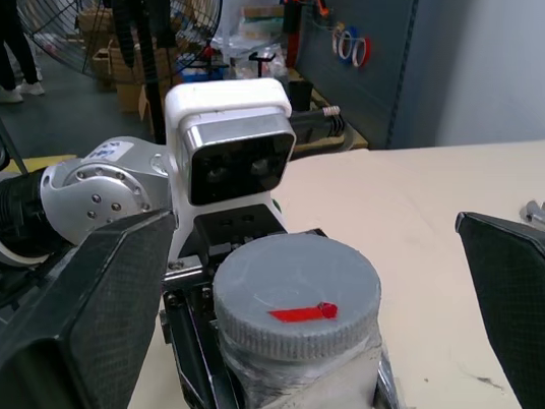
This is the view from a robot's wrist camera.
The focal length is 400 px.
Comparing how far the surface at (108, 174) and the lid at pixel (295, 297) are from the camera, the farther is the surface at (108, 174).
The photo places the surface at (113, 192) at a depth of 23cm.
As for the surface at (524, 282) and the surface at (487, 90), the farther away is the surface at (487, 90).
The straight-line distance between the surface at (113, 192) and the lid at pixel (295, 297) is 17cm.
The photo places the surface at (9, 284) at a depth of 28cm.
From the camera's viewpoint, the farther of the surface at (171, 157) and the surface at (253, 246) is the surface at (171, 157).
